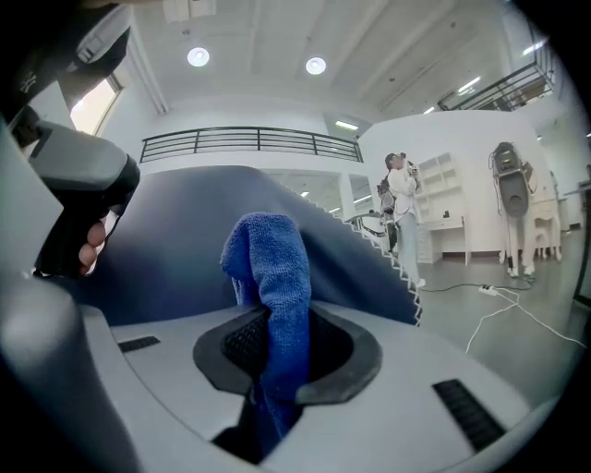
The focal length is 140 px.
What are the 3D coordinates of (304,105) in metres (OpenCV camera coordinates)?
(0.310, -4.206, 3.666)

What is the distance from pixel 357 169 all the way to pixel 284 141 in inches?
87.68

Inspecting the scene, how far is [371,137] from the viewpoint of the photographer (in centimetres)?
329.6

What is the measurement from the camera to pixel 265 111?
128.39 inches

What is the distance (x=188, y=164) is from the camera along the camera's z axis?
2447 mm

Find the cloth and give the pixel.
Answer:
(272, 278)

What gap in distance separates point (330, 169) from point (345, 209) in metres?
1.128

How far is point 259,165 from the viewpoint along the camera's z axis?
9.522 ft

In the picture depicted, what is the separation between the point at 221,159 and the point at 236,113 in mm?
1737

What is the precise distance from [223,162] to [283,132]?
72.60 inches

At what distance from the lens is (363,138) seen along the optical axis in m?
3.610

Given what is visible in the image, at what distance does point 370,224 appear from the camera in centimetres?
250.2

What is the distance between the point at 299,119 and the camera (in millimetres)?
3586

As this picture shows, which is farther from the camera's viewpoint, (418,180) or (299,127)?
(299,127)

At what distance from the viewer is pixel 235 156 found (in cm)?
276.7

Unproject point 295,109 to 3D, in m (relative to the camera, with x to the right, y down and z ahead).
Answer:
(0.034, -3.914, 3.573)
